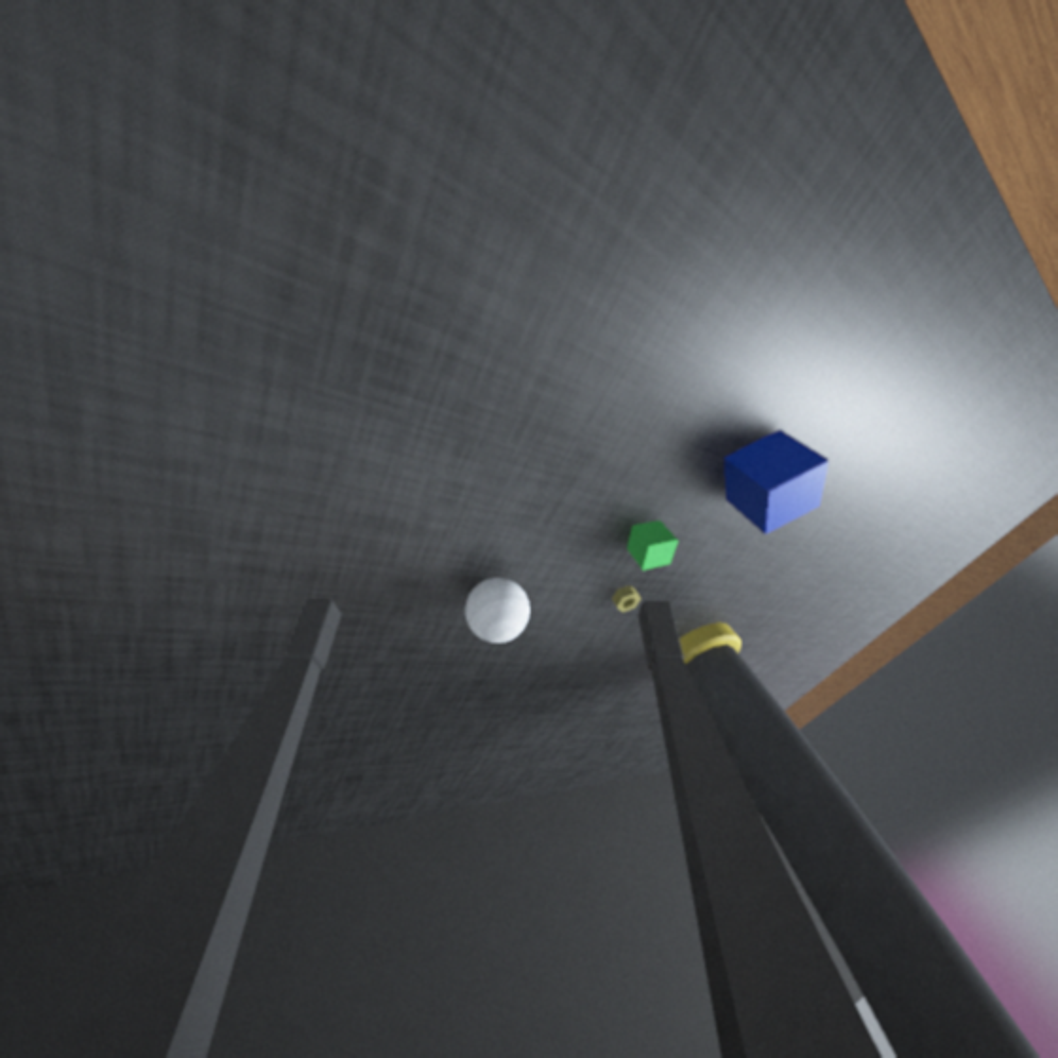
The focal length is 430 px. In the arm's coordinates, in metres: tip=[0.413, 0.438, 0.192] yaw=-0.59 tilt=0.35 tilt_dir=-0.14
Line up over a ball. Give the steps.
Ball: at (497, 611)
Going straight down, the gripper lands at: (428, 428)
Error right in the picture ≈ 0.023 m
Error up in the picture ≈ -0.113 m
Picture right, in the arm's axes = (cos(yaw), sin(yaw)) = (cos(-0.59), sin(-0.59)) = (0.831, -0.556)
Picture up, in the arm's axes = (-sin(yaw), cos(yaw)) = (0.556, 0.831)
Move = error right × picture right + error up × picture up = 0.023 × (0.831, -0.556) + (-0.113) × (0.556, 0.831) = (-0.044, -0.107) m
New position = tip + move = (0.413, 0.438) + (-0.044, -0.107) = (0.369, 0.331) m
Length of the move = √((-0.044)² + (-0.107)²) = 0.116 m
Lined up already (within 0.02 m)? 0.116 ≥ 0.02, so no
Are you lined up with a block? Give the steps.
Block: at (652, 545)
Going straight down, the gripper lands at: (428, 428)
Error right in the picture ≈ 0.139 m
Error up in the picture ≈ -0.100 m
Picture right, in the arm's axes = (cos(yaw), sin(yaw)) = (cos(-0.59), sin(-0.59)) = (0.831, -0.556)
Picture up, in the arm's axes = (-sin(yaw), cos(yaw)) = (0.556, 0.831)
Move = error right × picture right + error up × picture up = 0.139 × (0.831, -0.556) + (-0.100) × (0.556, 0.831) = (0.060, -0.160) m
New position = tip + move = (0.413, 0.438) + (0.060, -0.160) = (0.473, 0.278) m
Length of the move = √(0.060² + (-0.160)²) = 0.171 m
Lined up (within 0.02 m)? 0.171 ≥ 0.02, so no
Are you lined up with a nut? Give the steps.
Nut: at (626, 597)
Going straight down, the gripper lands at: (428, 428)
Error right in the picture ≈ 0.138 m
Error up in the picture ≈ -0.170 m
Picture right, in the arm's axes = (cos(yaw), sin(yaw)) = (cos(-0.59), sin(-0.59)) = (0.831, -0.556)
Picture up, in the arm's axes = (-sin(yaw), cos(yaw)) = (0.556, 0.831)
Move = error right × picture right + error up × picture up = 0.138 × (0.831, -0.556) + (-0.170) × (0.556, 0.831) = (0.020, -0.218) m
New position = tip + move = (0.413, 0.438) + (0.020, -0.218) = (0.433, 0.220) m
Length of the move = √(0.020² + (-0.218)²) = 0.219 m
Lined up (within 0.02 m)? 0.219 ≥ 0.02, so no
